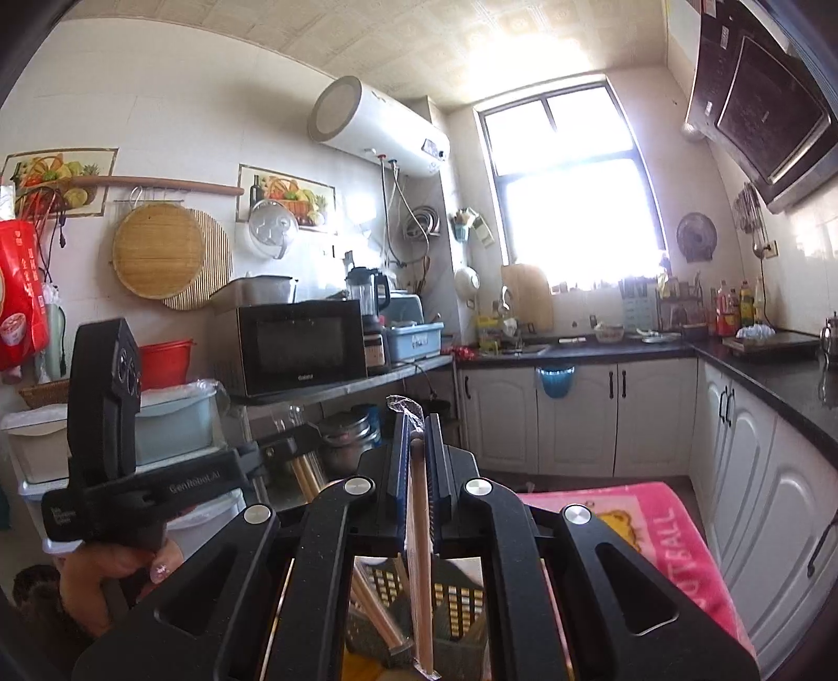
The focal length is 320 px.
How wide does the microwave at pixel <266, 351> measure?
Answer:
24.9 cm
